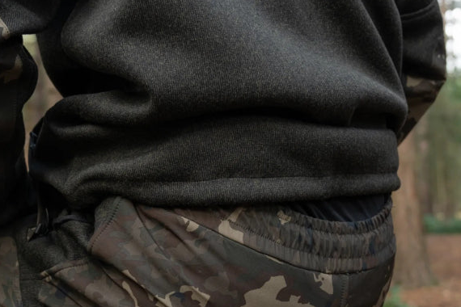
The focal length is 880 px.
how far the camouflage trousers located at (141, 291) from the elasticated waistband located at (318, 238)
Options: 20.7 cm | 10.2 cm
20.7 cm
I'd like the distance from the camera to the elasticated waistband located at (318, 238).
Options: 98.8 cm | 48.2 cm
98.8 cm
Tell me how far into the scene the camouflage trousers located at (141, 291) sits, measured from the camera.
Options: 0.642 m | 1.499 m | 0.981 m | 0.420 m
0.981 m
